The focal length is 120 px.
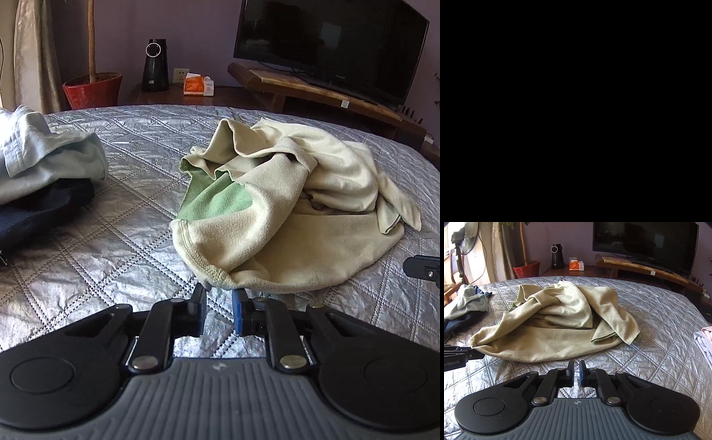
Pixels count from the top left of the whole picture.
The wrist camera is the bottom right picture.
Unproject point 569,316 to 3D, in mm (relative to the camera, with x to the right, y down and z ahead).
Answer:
(-15, -32, 236)

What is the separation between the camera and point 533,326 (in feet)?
0.761

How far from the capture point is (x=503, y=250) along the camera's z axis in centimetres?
83.5

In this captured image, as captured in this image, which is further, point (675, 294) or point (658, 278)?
point (658, 278)

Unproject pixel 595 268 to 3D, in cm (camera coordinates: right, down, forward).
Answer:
(16.9, -60.8, 106.2)

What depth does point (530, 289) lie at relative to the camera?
289mm

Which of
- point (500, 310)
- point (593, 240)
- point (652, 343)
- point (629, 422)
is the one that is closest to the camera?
point (629, 422)

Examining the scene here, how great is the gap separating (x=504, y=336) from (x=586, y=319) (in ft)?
0.537

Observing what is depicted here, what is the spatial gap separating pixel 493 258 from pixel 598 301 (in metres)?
1.250

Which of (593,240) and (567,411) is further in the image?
(593,240)

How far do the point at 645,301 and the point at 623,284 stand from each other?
12.9cm

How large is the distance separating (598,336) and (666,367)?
14.9cm

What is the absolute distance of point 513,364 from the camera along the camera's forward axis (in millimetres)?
194

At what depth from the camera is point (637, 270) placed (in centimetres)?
80.8

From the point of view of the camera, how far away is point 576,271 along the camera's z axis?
3.289 ft

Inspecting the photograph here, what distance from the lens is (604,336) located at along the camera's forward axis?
0.220 metres

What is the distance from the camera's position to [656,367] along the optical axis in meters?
0.189
